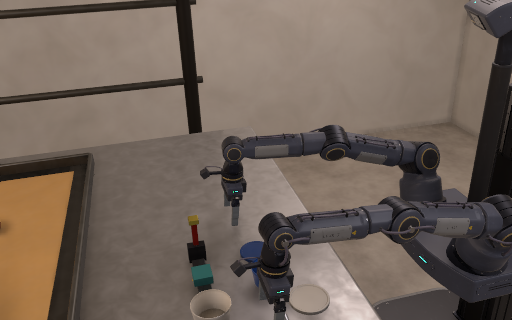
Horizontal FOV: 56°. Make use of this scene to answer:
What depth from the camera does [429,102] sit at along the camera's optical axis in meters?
4.068

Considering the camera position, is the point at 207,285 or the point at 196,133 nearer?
the point at 207,285

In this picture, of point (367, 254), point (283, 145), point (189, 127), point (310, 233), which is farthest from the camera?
point (367, 254)

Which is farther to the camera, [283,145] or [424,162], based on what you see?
[424,162]

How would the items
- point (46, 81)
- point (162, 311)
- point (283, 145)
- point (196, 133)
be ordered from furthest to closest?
point (46, 81), point (196, 133), point (283, 145), point (162, 311)

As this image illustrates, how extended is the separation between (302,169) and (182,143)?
153.2 centimetres

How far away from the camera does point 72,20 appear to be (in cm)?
309.9

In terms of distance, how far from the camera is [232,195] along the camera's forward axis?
4.819 feet

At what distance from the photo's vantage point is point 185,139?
2.169m

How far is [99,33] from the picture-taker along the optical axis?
317.3 centimetres

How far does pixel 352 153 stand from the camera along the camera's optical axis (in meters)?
1.485

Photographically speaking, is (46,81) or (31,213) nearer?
(31,213)

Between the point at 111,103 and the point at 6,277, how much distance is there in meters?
2.221

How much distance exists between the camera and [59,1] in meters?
3.033

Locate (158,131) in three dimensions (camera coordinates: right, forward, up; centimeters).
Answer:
(-72.6, 356.6, 21.2)

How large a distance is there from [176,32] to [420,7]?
6.147 ft

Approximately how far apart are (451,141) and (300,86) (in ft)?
4.275

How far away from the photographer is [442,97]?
13.385 ft

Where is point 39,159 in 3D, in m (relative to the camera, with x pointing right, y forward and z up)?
(-0.862, 1.906, 0.002)

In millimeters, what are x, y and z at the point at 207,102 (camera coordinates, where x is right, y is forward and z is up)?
(-361, 3567, 428)

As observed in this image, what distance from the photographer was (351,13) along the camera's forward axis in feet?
11.670

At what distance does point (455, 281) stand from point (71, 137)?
111.69 inches

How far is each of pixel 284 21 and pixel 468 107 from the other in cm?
172.0
